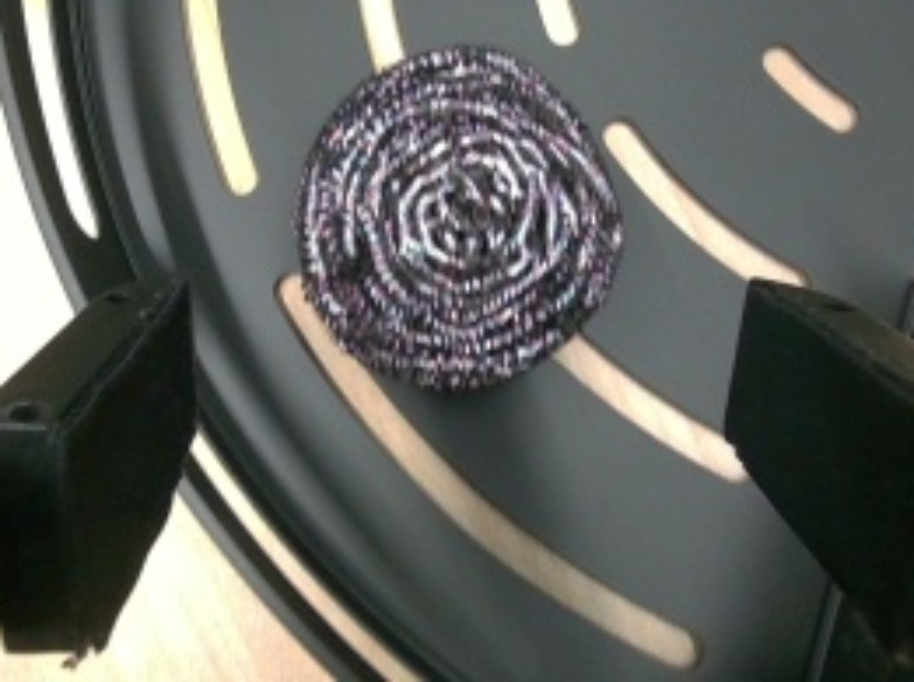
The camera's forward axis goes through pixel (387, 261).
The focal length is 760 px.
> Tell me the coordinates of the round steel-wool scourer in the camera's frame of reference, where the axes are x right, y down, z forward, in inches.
(0.5, -0.3, 5.2)
